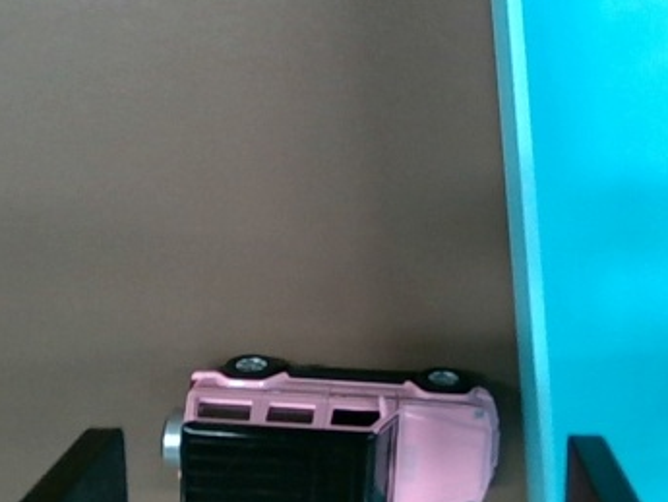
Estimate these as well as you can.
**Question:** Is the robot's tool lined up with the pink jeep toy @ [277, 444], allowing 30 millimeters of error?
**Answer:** No.

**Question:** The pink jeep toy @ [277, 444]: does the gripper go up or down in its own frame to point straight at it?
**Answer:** Down.

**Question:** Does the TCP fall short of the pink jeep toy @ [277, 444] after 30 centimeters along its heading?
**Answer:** No.

